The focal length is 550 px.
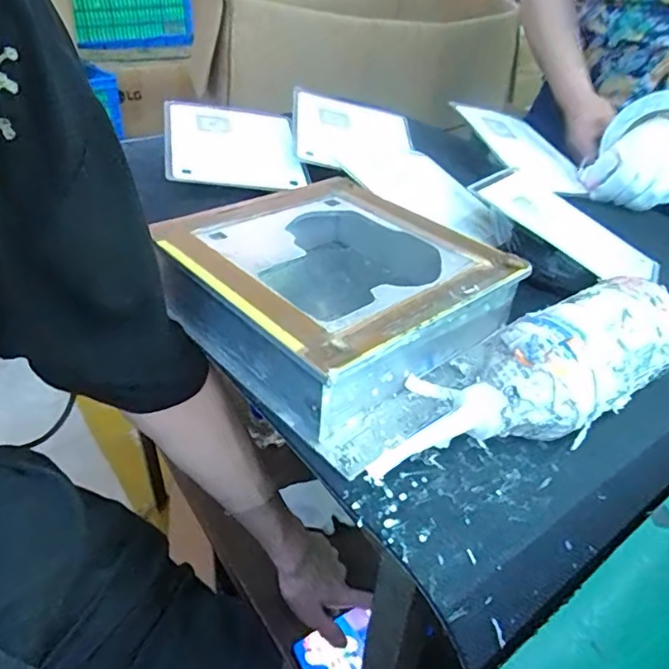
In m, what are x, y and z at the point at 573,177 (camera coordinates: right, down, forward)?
(0.286, -0.188, 0.654)

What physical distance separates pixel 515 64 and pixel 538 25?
0.282 m

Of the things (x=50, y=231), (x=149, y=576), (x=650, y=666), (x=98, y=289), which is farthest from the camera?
(x=149, y=576)

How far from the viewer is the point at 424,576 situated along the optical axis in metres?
0.261

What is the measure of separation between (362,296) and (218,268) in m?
0.139

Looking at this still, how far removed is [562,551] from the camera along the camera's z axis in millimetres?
288

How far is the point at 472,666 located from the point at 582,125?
683mm

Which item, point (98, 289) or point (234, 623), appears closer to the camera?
point (98, 289)

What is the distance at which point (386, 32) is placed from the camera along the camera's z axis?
0.846 meters

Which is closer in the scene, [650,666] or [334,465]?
[650,666]

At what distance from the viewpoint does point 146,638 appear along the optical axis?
368 mm

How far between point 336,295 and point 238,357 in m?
0.125

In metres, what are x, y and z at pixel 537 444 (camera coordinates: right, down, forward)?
(0.125, 0.068, 0.337)

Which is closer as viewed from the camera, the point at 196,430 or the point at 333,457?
the point at 333,457

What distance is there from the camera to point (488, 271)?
38.0 centimetres

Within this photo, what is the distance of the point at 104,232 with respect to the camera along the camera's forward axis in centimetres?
28.4

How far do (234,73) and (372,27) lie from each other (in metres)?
0.236

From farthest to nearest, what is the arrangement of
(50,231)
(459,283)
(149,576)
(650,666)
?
(149,576)
(459,283)
(50,231)
(650,666)

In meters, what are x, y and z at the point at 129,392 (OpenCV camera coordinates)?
(-0.142, 0.040, 0.376)

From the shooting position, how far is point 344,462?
1.023 ft

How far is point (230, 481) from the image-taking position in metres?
0.457

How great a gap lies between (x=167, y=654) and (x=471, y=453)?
0.248 m

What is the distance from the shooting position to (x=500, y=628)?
26.0cm
